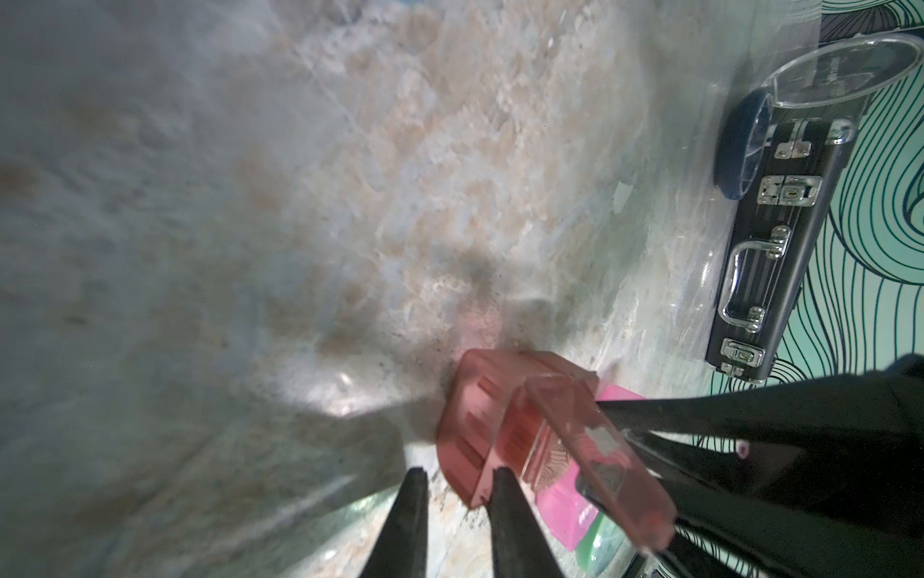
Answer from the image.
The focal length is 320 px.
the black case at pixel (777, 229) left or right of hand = right
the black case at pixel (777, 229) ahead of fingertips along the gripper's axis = 10.1 inches
